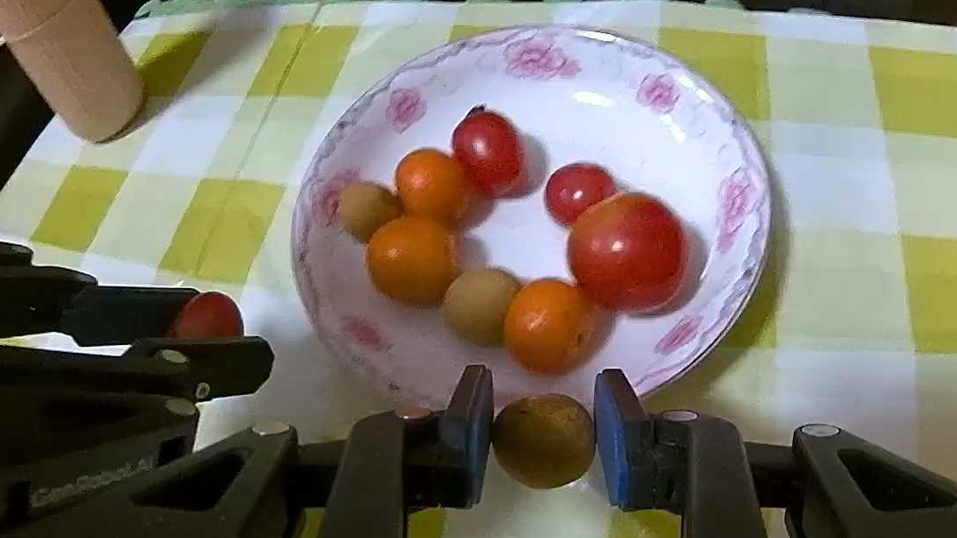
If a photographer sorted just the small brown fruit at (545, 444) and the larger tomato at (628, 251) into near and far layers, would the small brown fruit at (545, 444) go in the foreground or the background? the foreground
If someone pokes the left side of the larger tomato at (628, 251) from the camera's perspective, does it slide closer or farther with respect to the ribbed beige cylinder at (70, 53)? farther
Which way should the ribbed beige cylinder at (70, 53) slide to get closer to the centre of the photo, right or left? right
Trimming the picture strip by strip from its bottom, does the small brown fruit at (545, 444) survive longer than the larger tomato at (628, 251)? no
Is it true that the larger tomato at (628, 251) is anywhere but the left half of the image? yes
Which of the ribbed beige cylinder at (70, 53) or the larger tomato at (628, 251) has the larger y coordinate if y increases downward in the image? the larger tomato
